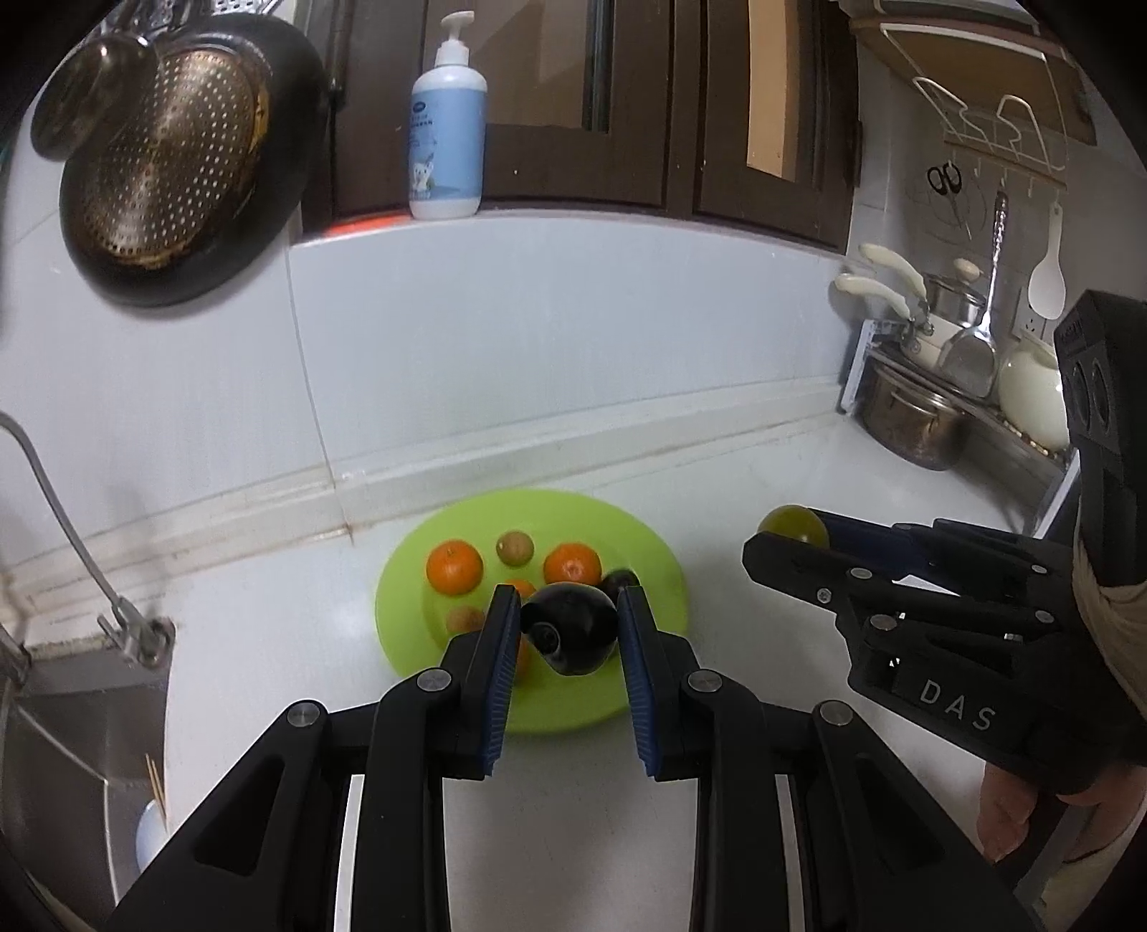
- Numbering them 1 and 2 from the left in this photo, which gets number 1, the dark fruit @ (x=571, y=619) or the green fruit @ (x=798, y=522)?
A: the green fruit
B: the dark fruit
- B
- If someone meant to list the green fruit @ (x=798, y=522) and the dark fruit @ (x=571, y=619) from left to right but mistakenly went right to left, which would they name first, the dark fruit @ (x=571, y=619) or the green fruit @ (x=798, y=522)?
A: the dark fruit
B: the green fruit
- B
